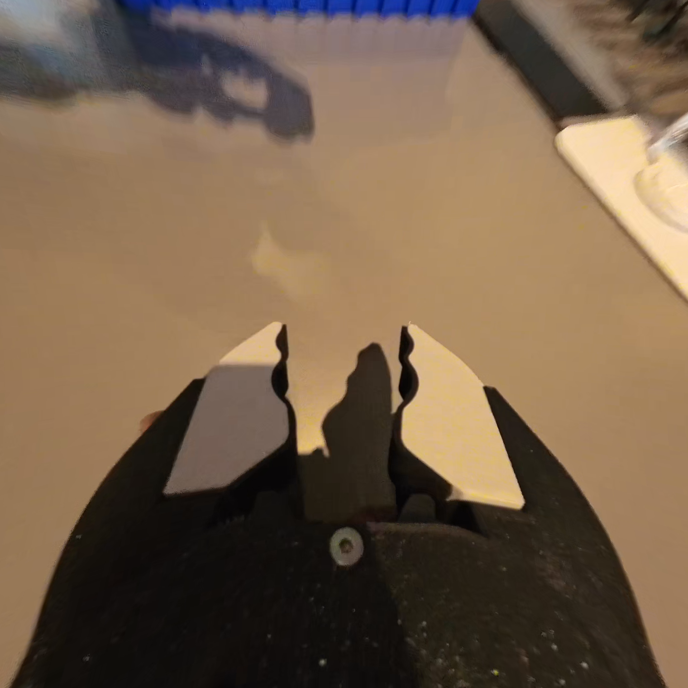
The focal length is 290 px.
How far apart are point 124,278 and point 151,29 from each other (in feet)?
0.832

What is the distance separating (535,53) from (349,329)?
44.9cm

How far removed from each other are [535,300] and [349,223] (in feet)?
0.496

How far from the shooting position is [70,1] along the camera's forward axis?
0.809 feet

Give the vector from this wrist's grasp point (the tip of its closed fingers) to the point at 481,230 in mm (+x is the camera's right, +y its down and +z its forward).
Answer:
(110, -84, 89)

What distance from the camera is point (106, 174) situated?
0.193 metres

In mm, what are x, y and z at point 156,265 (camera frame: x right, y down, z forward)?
(-114, -48, 176)

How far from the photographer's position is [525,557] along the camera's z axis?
0.053 metres

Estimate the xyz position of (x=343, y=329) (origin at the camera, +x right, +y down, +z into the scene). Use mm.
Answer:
(0, -9, 182)

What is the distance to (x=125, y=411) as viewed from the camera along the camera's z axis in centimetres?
14.5

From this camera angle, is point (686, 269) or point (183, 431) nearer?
point (183, 431)

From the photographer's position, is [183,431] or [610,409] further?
[610,409]

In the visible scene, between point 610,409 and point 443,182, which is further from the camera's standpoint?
point 443,182

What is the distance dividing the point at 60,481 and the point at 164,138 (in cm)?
22.8

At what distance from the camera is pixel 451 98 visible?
291mm

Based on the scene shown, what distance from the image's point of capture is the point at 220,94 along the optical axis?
23.8cm

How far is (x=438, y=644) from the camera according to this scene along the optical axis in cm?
4.0

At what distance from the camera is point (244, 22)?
10.94 inches

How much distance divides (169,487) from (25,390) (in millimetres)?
142

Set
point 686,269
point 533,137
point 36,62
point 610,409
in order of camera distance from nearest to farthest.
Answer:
point 610,409
point 36,62
point 686,269
point 533,137

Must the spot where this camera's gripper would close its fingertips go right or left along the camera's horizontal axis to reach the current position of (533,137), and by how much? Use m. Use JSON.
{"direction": "right", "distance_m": 0.190}

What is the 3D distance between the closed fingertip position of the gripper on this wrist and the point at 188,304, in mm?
97

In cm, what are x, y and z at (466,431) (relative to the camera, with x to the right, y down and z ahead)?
(3.3, 2.3, 7.7)

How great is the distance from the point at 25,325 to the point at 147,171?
0.123 meters

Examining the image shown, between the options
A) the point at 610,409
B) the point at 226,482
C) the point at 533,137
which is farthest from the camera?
the point at 533,137

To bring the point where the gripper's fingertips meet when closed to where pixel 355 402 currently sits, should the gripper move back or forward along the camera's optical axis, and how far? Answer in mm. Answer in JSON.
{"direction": "forward", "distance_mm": 22}

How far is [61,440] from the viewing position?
136mm
